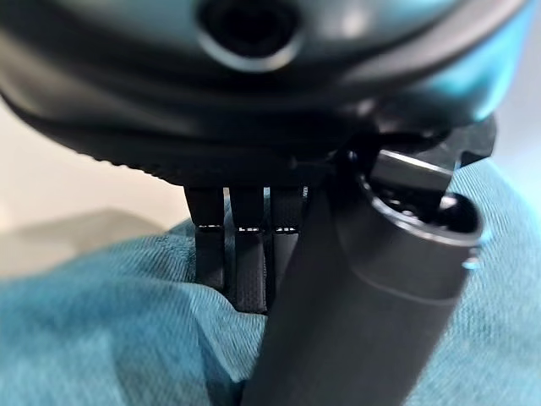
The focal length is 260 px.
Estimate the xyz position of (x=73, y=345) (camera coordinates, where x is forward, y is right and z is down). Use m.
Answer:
(0.085, -0.070, 0.044)

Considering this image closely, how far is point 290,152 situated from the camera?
6.1cm

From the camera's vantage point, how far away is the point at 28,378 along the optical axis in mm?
75

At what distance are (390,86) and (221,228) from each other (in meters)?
0.093

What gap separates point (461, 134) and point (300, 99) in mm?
43

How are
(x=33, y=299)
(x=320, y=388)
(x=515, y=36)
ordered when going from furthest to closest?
(x=33, y=299)
(x=320, y=388)
(x=515, y=36)

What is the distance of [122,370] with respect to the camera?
83 millimetres

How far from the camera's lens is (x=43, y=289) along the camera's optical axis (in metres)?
0.090

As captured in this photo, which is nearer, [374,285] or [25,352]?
[374,285]

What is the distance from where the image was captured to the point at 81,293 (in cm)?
9.0

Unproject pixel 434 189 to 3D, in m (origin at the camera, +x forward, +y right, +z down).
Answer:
(0.061, 0.036, -0.006)

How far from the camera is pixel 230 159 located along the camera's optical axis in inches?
2.50

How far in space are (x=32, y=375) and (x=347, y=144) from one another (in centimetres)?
11.4

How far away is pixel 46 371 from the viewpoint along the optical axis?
0.258 feet

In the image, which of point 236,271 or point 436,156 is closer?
point 436,156

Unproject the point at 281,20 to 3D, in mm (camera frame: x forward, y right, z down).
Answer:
(39, 0, -29)

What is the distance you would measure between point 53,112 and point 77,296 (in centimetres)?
6.8

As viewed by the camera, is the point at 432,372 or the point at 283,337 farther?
the point at 432,372

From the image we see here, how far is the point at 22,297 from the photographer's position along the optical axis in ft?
0.290

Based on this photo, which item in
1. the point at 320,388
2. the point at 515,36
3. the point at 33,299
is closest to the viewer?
the point at 515,36

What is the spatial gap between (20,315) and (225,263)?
70mm

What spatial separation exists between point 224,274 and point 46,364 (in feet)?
0.206

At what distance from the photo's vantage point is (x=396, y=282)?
5.6 cm
